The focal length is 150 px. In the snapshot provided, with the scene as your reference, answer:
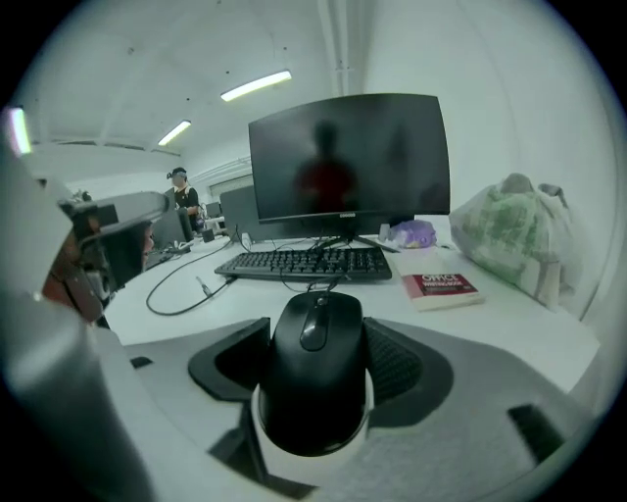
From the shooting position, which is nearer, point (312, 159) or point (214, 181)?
point (312, 159)

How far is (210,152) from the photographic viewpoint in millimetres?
3191

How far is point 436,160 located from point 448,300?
37.4 cm

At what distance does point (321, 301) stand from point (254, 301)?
0.721ft

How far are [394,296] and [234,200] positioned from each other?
680 millimetres

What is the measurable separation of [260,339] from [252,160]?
21.23 inches

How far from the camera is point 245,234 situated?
639mm

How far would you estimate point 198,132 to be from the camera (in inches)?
113.69

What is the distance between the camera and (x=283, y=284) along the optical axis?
0.32 m

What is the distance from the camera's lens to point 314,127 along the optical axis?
366 mm

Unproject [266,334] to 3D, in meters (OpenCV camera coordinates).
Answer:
(-0.035, 0.064, 0.095)

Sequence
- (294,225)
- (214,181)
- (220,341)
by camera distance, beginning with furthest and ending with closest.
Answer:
(214,181) > (294,225) > (220,341)

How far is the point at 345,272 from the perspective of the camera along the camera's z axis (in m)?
0.29

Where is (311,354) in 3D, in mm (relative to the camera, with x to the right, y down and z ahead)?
(-3, 69, 83)

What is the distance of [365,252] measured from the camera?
13.97 inches

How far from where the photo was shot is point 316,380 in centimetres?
7.2

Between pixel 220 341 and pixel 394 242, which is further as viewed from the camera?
pixel 394 242
